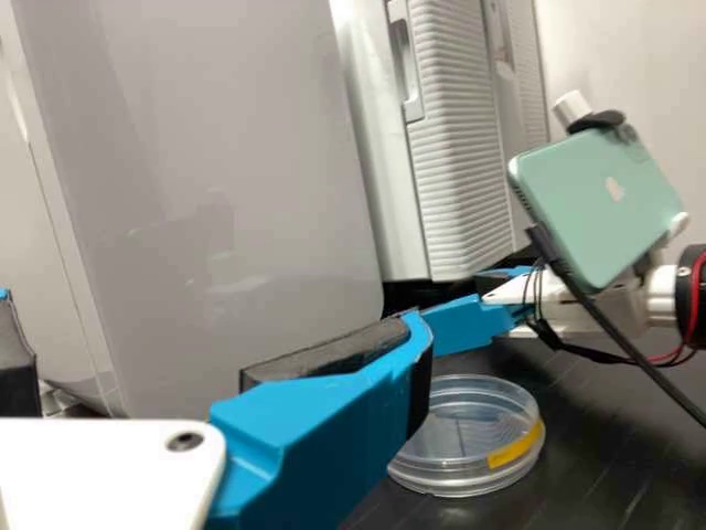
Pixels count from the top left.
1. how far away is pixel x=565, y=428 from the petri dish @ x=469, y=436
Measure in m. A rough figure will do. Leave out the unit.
0.05
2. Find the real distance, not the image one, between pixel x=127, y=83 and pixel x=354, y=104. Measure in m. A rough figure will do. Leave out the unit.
0.22
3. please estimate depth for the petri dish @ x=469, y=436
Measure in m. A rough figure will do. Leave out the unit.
0.26
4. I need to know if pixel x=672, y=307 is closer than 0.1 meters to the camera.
nope
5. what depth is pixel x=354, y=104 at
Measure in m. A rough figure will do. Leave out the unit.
0.47
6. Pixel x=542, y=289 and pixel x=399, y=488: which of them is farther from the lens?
pixel x=542, y=289
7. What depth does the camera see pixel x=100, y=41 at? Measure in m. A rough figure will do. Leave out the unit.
0.30
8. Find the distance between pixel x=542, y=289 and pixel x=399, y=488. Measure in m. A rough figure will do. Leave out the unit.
0.14
